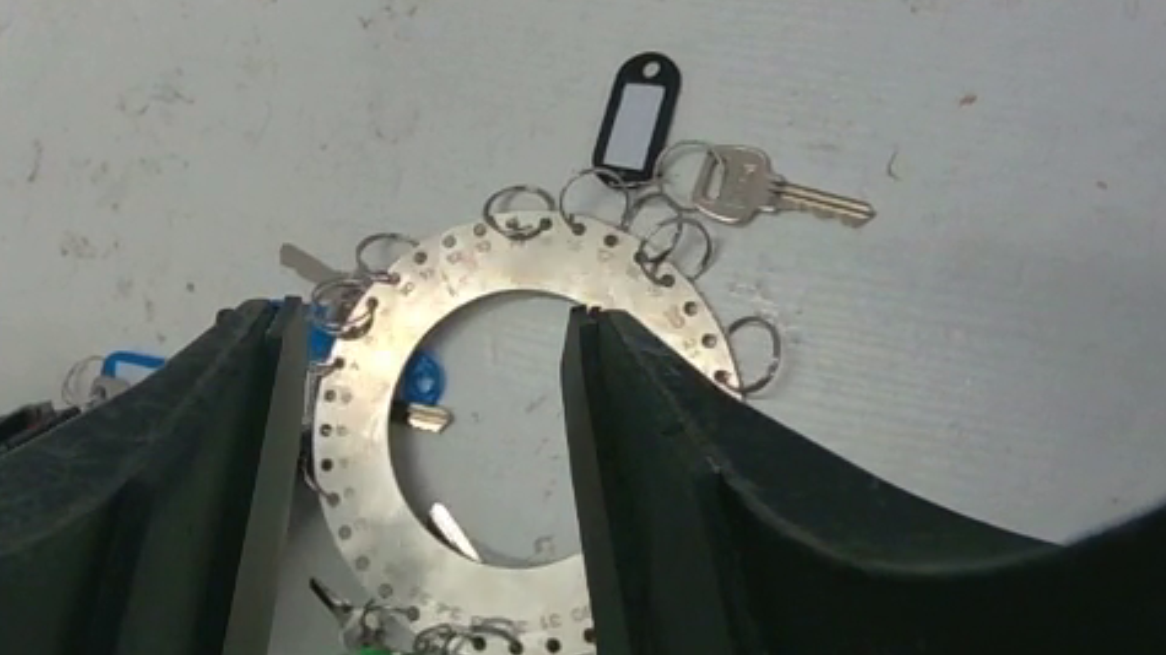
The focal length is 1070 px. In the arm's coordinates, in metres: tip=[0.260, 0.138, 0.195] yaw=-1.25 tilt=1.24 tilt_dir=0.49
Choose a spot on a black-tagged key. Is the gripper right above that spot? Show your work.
Black-tagged key: pixel (634, 121)
Going straight down, the gripper lands at: (723, 442)
Gap right in the picture ≈ -0.021 m
Gap up in the picture ≈ 0.105 m
Picture right, in the arm's axes = (cos(yaw), sin(yaw)) = (cos(-1.25), sin(-1.25)) = (0.315, -0.949)
Picture up, in the arm's axes = (-sin(yaw), cos(yaw)) = (0.949, 0.315)
Move = gap right · picture right + gap up · picture up = -0.021 · (0.315, -0.949) + 0.105 · (0.949, 0.315) = (0.093, 0.053) m
Goal = tip + move = (0.260, 0.138) + (0.093, 0.053) = (0.353, 0.191) m
Length of the move = √(0.093² + 0.053²) = 0.107 m
Lined up (within 0.02 m)? 0.107 ≥ 0.02, so no
